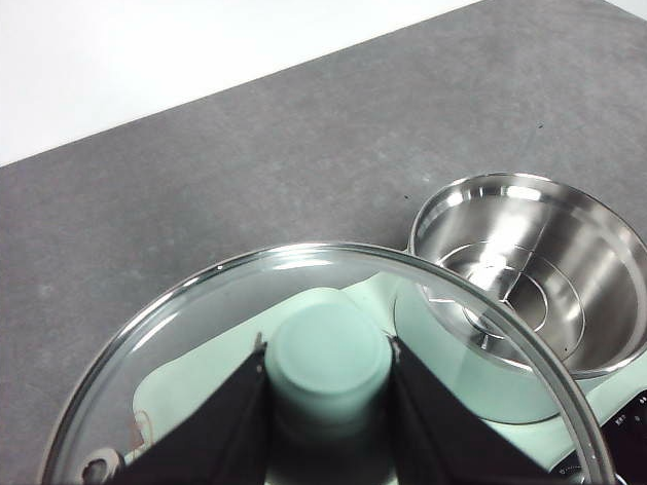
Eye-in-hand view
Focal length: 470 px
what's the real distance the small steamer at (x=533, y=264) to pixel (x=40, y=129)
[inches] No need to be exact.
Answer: around 21 inches
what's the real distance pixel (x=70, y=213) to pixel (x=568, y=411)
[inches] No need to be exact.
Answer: around 20 inches
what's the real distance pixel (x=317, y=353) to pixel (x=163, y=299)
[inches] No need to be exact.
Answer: around 4 inches
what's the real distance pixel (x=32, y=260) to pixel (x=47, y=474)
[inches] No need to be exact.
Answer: around 15 inches
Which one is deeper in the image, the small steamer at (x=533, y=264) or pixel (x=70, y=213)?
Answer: pixel (x=70, y=213)
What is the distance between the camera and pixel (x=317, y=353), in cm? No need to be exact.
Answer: around 10 centimeters
